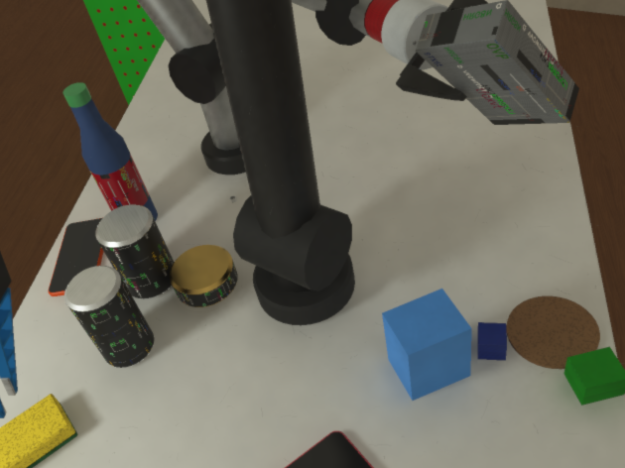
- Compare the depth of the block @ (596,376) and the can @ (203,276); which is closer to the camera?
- The block
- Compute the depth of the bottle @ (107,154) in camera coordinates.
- About 85.4 centimetres
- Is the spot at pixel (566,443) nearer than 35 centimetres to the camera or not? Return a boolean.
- False
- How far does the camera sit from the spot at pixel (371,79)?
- About 112.9 centimetres
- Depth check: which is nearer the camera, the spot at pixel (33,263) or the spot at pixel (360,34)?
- The spot at pixel (360,34)
